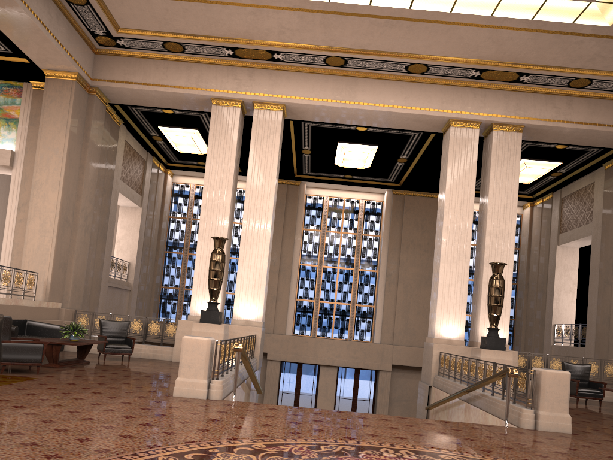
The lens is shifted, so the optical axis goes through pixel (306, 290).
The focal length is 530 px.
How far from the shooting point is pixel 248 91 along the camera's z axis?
41.3 ft

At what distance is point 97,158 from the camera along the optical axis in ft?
43.5

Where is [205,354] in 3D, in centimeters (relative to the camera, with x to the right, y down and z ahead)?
(-136, 86, 709)

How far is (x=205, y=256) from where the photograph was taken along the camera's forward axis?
12510mm

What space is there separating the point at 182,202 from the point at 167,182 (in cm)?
98

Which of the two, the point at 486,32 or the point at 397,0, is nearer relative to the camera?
the point at 397,0

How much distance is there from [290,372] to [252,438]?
1427 cm

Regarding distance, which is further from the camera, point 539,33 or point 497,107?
point 497,107

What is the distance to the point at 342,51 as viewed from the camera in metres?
11.8

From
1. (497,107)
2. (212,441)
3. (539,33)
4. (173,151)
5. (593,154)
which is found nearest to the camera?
(212,441)

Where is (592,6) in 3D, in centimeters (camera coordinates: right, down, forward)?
(518, -514, 956)

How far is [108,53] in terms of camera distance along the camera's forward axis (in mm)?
12659

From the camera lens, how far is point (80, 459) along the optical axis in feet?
12.4

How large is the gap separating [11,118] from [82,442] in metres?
11.5

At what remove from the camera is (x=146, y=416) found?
217 inches

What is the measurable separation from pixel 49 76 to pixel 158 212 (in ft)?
24.3

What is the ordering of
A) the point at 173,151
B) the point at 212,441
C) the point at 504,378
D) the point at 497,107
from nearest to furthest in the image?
the point at 212,441 < the point at 504,378 < the point at 497,107 < the point at 173,151

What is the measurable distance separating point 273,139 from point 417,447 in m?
9.27

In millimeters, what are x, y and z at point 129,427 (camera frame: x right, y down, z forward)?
(-1654, 1279, 4914)

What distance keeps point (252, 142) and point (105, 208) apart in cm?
471

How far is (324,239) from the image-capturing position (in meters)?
19.9

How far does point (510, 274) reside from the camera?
12.5 meters

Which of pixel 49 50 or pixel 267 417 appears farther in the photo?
pixel 49 50
